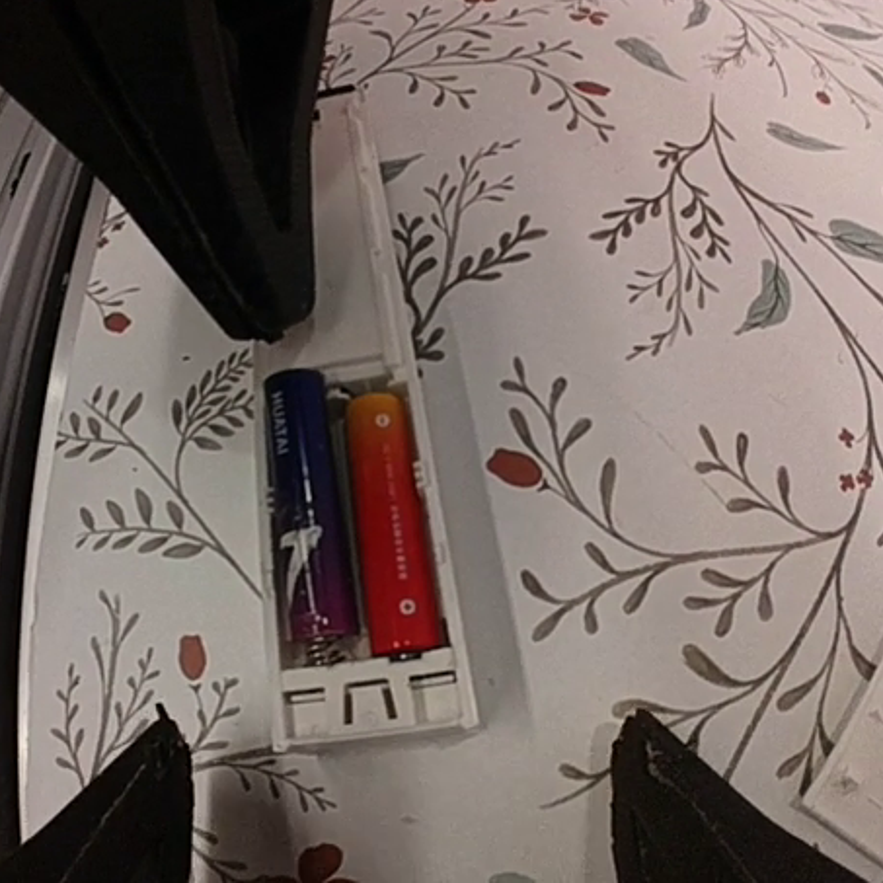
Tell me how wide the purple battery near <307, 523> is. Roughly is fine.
0.01 metres

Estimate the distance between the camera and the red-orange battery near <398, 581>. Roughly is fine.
0.09 metres

